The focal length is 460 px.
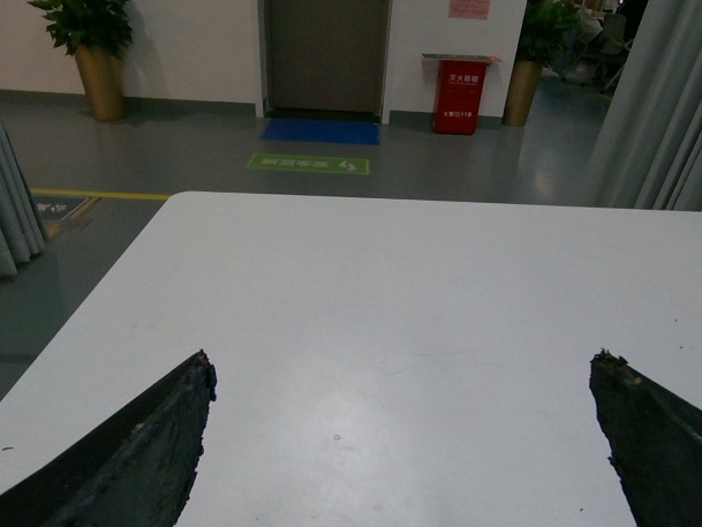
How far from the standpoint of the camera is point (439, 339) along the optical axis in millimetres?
429

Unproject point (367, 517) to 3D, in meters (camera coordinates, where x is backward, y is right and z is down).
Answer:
(-0.274, 0.010, 0.154)

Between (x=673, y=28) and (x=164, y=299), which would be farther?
(x=673, y=28)

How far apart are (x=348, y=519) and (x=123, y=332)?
275mm

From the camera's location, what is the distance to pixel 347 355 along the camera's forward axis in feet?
1.332

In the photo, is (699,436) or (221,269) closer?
(699,436)

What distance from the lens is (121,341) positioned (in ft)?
1.359

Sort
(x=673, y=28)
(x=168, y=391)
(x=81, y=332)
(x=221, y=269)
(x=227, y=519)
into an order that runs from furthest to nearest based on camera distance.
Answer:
(x=673, y=28)
(x=221, y=269)
(x=81, y=332)
(x=227, y=519)
(x=168, y=391)

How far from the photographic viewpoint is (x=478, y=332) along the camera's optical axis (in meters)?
0.441

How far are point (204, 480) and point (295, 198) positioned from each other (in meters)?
0.486

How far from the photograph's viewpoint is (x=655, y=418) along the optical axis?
0.259ft

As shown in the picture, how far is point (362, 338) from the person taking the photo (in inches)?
16.85

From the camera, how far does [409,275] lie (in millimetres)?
532

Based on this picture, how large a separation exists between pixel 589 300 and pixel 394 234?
249mm

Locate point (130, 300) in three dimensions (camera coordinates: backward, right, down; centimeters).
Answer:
(-47.1, -22.6, 3.8)

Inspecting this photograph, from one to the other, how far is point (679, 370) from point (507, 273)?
19.7 cm

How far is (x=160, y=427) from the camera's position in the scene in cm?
7.6

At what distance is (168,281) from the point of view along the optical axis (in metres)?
0.505

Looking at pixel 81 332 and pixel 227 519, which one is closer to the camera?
pixel 227 519

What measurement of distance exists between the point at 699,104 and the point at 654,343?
931 millimetres

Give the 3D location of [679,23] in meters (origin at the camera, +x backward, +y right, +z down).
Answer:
(-1.090, 0.781, -0.569)

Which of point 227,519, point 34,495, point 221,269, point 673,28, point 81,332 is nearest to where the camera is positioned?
point 34,495

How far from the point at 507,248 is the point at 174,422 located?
0.574m
